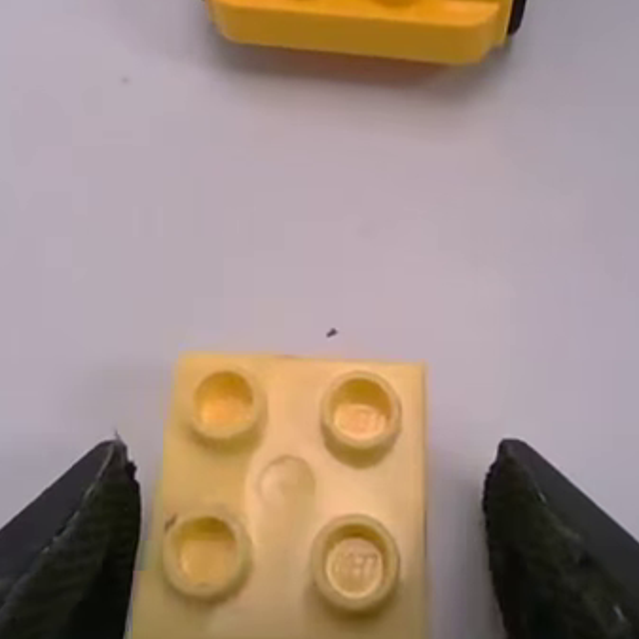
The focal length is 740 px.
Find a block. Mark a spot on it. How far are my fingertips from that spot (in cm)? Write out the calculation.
Where the fingertips would meet: pixel (304, 482), depth ~ 9.5 cm
Block: pixel (281, 556), depth ~ 8.1 cm
Forward = object depth - fingertip depth = 8.1 - 9.5 = -1.4 cm
Right of the fingertips ~ -0.3 cm
Down from the fingertips ~ 0.3 cm
Distance = sqrt(forward**2 + right**2 + down**2) = sqrt((-1.4)**2 + (-0.3)**2 + 0.3**2) = 1.5 cm
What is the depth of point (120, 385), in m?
0.114
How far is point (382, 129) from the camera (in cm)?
13.7
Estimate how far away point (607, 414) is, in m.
0.107
